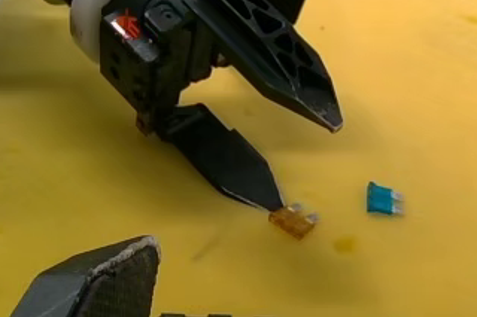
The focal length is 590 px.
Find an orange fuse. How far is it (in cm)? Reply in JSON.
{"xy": [292, 221], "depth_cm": 27.2}
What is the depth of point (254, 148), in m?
0.31
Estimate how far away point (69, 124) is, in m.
0.30
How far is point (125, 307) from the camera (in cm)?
8.5
